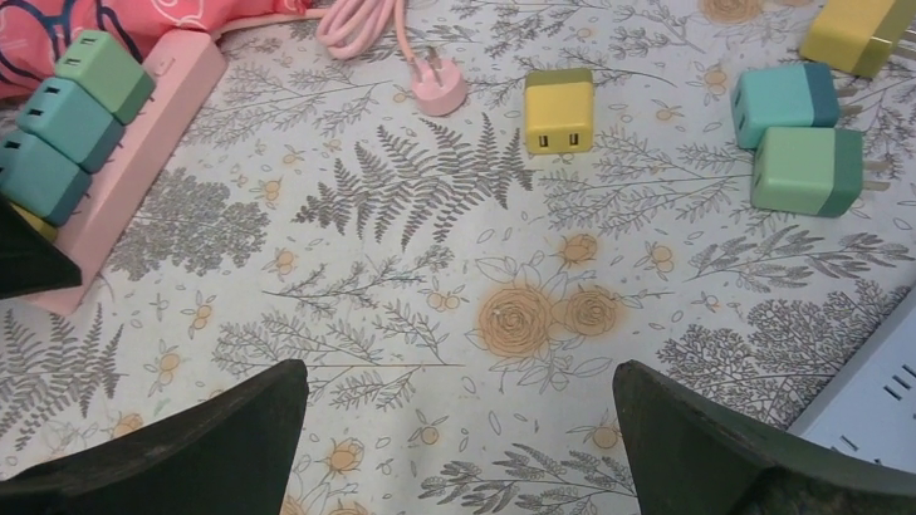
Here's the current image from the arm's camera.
Give me the width of the yellow plug cube at pixel (558, 91), please. Answer in a sentence. -> That'd be about 1.6 inches.
Which of the yellow plug cube at pixel (558, 91) or the pink power strip is the shorter distance from the camera? Tell me briefly. -> Closer: the yellow plug cube
For this image, determine the depth of the teal plug at pixel (784, 97). Tell me briefly. -> Estimated at 11.6 inches.
